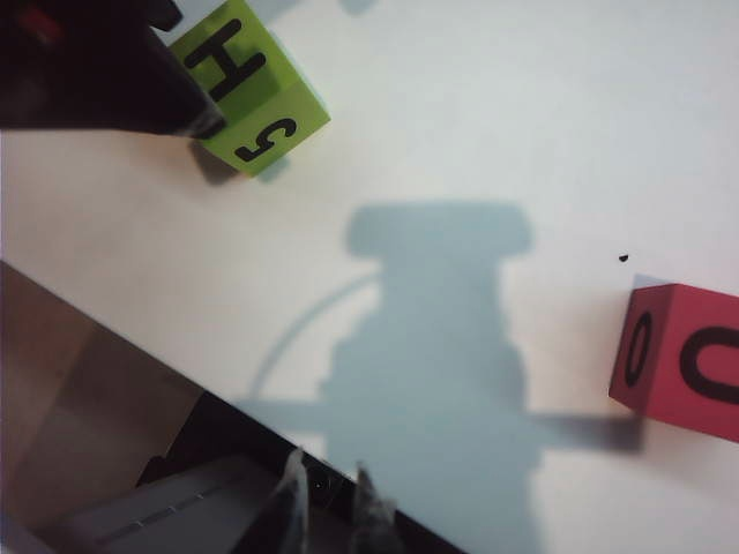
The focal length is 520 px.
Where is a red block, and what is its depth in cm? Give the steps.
Pixel: (676, 372)
Opposite edges: (672, 423), (702, 290)
Span in pixels = sqrt((702 - 672)^2 + (423 - 290)^2) = 136 px
True span ≈ 4.8 cm
Distance = focal length * true span / span in pixels = 520 * 4.8 / 136 = 18.4 cm
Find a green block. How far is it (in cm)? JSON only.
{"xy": [229, 52], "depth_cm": 22.7}
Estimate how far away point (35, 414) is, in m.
1.139
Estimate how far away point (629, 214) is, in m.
0.241
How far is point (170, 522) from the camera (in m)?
0.561
